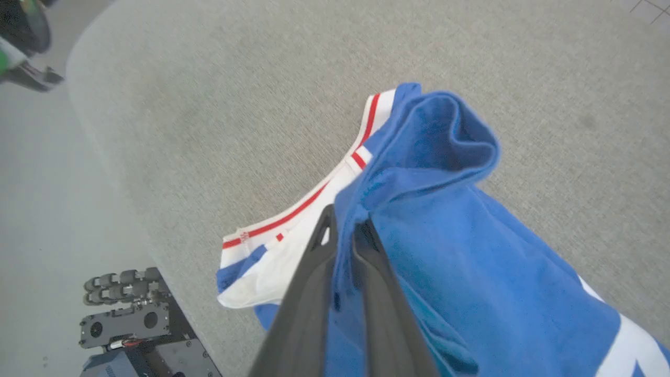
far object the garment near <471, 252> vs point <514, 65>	Point <514, 65>.
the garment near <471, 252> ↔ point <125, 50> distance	41.5 cm.
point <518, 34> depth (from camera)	21.7 cm.
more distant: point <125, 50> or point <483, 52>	Point <125, 50>.
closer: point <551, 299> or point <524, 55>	Point <551, 299>.
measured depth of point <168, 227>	23.0 cm.
